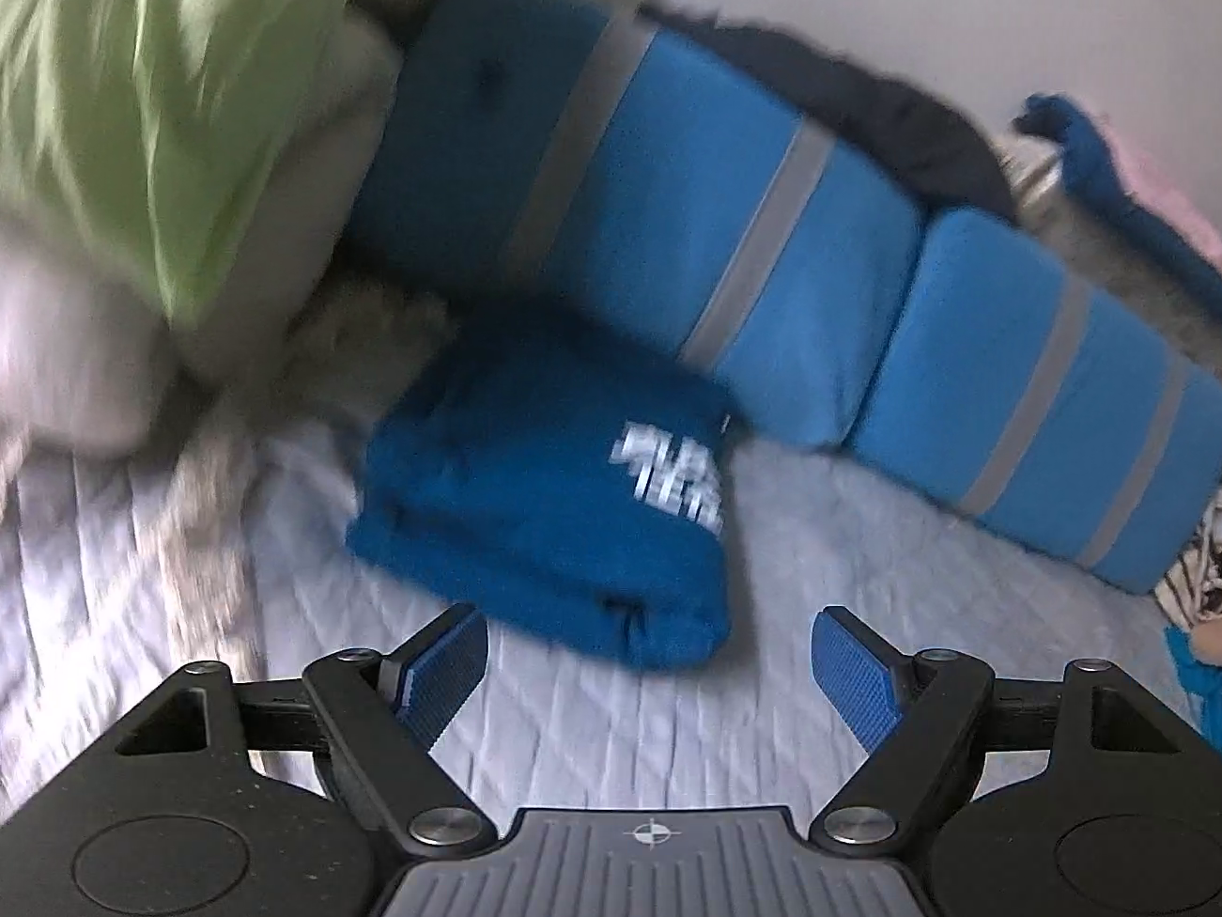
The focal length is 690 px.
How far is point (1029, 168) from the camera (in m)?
0.71
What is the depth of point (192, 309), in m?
0.28
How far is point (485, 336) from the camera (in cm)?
55.3
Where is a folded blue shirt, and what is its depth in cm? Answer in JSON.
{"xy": [546, 520], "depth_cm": 38.5}
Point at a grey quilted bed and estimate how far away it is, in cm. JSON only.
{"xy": [564, 726], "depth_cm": 37.1}
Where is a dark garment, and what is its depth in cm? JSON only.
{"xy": [856, 106], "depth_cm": 61.9}
